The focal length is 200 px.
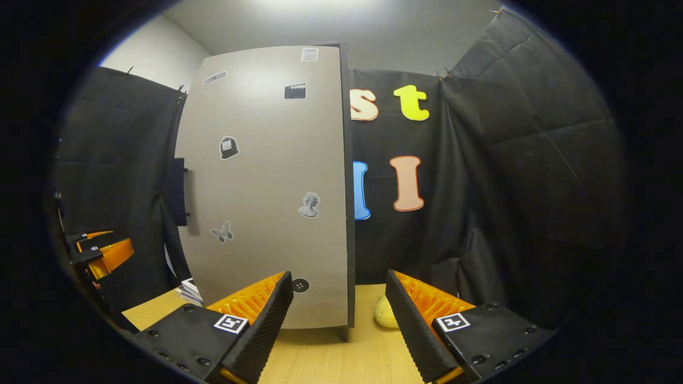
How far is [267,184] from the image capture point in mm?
313

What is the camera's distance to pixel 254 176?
310 millimetres

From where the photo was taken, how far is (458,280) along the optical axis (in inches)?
28.97

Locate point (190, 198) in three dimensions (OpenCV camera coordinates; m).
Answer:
(-0.294, 0.014, 0.293)

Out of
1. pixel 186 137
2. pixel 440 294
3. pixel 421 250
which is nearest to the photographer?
pixel 440 294

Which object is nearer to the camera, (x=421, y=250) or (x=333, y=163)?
(x=333, y=163)

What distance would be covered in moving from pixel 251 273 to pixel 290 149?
0.274m

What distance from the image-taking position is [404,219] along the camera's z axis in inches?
34.71

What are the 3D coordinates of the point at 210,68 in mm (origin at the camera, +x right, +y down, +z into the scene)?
(-315, -340, 286)

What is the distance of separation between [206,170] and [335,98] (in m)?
0.291

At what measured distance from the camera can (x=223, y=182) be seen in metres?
0.302

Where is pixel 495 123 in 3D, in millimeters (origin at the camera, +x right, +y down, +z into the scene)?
(606, -307, 531)

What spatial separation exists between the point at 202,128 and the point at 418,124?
0.958m

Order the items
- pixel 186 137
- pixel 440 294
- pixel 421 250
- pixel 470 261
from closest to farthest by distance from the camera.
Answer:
1. pixel 440 294
2. pixel 186 137
3. pixel 470 261
4. pixel 421 250

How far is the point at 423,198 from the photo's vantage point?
34.90 inches

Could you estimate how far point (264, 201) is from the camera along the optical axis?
1.025ft

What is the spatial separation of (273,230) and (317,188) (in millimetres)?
112

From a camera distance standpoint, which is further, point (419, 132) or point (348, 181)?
point (419, 132)

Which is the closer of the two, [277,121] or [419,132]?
[277,121]

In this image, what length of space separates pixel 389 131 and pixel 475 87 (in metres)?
0.526

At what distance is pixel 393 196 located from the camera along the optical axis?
0.887 metres

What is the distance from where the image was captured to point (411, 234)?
34.55 inches

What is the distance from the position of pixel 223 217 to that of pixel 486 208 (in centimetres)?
93.2
